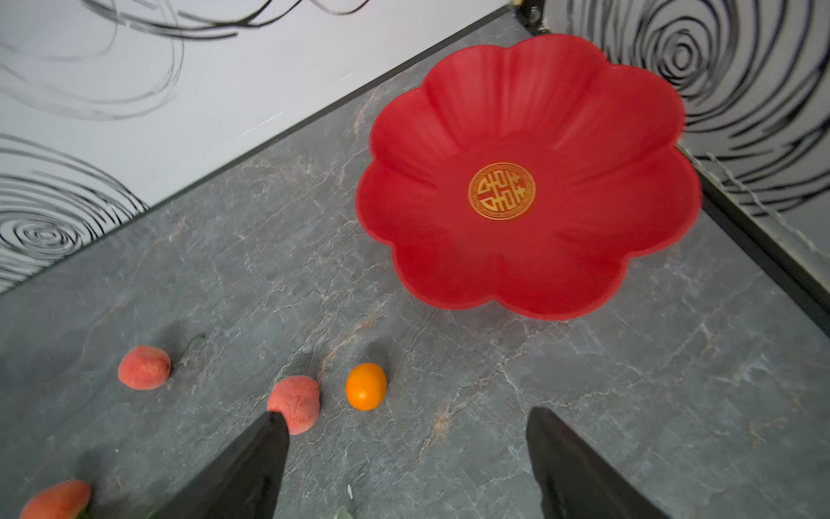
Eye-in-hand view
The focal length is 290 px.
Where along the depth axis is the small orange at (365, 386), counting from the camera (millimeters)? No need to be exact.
~222 millimeters

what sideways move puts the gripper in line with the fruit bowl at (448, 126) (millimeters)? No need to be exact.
right: 49 millimeters

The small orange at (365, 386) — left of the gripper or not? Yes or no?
yes

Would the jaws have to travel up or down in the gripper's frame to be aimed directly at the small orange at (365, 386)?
down

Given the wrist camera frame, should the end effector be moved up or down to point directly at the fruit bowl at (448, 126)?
up

